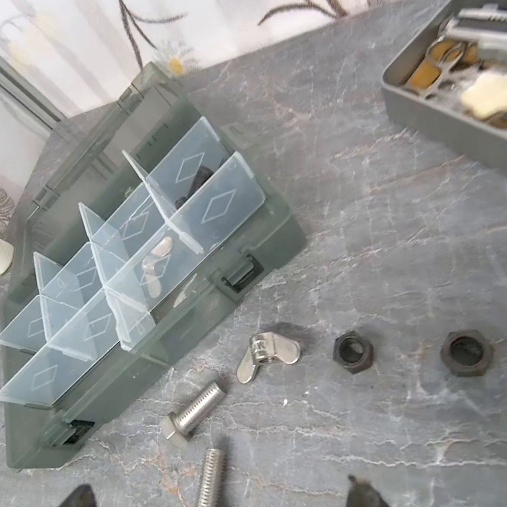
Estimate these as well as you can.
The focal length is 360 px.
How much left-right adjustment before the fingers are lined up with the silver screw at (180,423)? Left by 1.0 in
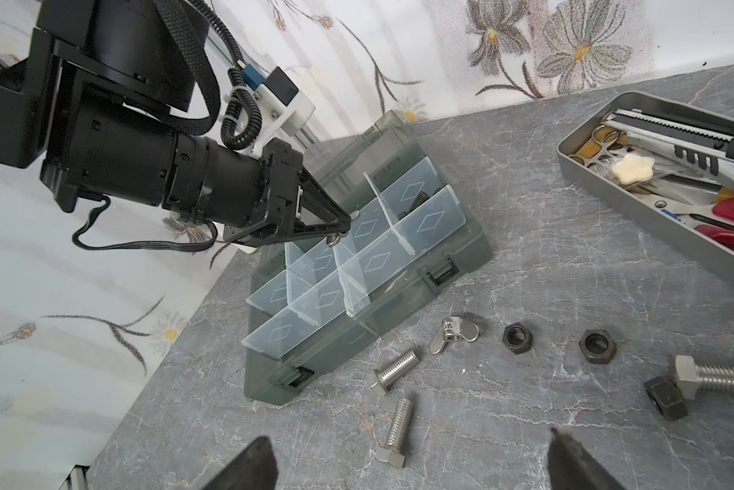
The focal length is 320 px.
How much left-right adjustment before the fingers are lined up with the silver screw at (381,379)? Left by 1.0 in
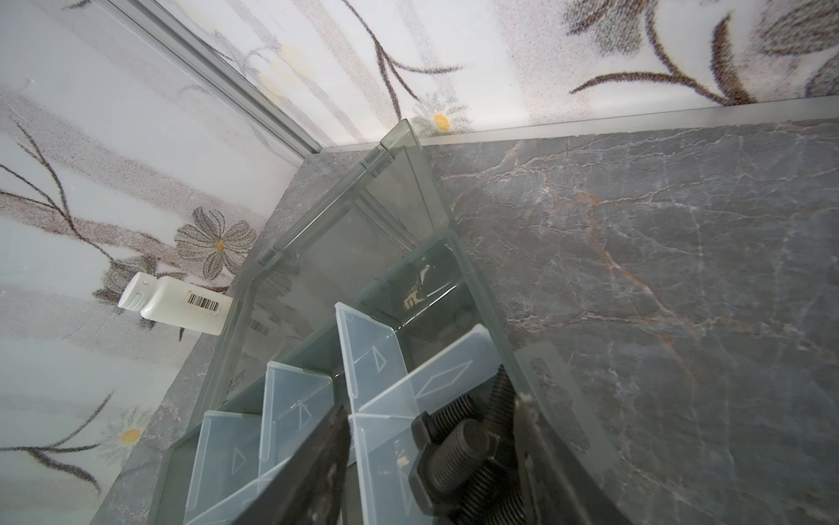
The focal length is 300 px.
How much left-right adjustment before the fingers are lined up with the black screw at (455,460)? Right by 0.5 in
